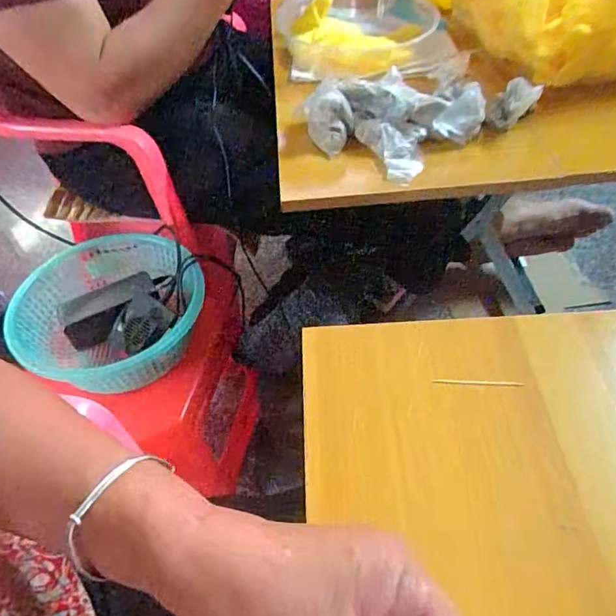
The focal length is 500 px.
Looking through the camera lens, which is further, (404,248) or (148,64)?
(404,248)

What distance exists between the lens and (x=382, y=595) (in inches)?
7.13

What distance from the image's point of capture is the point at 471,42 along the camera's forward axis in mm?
672

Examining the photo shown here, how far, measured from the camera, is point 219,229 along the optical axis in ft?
2.611

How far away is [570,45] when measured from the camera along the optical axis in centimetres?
55.7

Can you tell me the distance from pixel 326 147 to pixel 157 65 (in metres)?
0.273

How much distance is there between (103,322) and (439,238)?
512 millimetres

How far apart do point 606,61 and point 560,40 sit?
7.0 centimetres

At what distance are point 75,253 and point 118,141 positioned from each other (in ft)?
0.562

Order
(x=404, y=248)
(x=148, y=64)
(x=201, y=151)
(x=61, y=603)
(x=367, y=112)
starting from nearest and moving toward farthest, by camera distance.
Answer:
(x=61, y=603), (x=367, y=112), (x=148, y=64), (x=201, y=151), (x=404, y=248)

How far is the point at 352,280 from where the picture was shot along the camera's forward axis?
85.2cm

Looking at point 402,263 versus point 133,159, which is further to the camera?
point 402,263

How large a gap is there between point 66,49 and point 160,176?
0.178 m

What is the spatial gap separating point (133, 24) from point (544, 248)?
0.801 meters

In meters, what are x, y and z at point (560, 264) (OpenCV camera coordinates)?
(0.567, -0.097, 1.116)

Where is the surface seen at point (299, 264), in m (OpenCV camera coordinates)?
(-0.014, -0.073, 0.835)

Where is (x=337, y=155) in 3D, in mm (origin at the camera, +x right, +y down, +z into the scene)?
(32, -168, 551)

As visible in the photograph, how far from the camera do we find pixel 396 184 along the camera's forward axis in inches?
20.49

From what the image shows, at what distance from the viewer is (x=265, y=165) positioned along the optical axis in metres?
0.724

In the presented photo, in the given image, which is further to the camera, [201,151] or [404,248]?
[404,248]

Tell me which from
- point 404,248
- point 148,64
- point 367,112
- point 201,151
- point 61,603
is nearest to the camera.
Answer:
point 61,603

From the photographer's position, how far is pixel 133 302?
26.18 inches

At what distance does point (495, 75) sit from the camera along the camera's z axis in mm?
667
